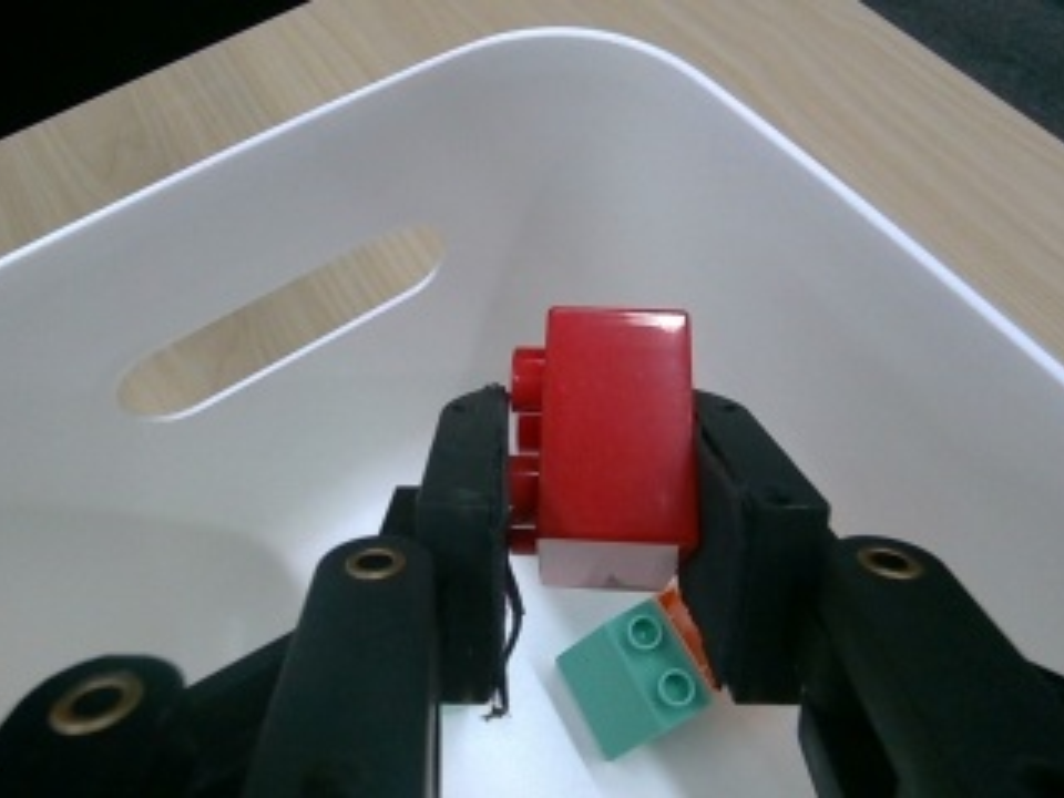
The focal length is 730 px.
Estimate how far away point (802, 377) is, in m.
0.15
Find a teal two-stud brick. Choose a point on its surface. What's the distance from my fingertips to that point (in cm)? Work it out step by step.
Where the fingertips would meet: at (581, 441), depth ≈ 11.2 cm
Teal two-stud brick: at (636, 683), depth ≈ 19.4 cm
Forward = object depth − fingertip depth = 19.4 − 11.2 = 8.2 cm
Right of the fingertips ≈ 2.1 cm
Down from the fingertips ≈ 7.0 cm
Straight-line distance = √(forward² + right² + down²) = √(8.2² + 2.1² + 7.0²) = 11.0 cm
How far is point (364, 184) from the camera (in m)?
0.15
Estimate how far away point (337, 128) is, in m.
0.14
